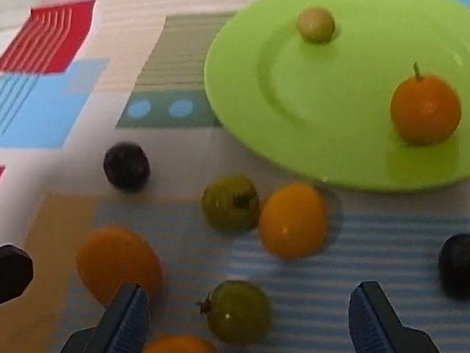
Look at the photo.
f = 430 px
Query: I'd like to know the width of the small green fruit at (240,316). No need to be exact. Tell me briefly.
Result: 29 millimetres, roughly.
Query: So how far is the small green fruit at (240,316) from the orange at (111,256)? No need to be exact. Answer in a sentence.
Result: I'd say 61 millimetres.
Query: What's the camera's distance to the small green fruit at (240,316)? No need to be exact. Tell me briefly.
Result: Roughly 170 millimetres.
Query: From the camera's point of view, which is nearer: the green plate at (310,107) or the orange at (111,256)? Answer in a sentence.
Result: The orange is the nearer one.
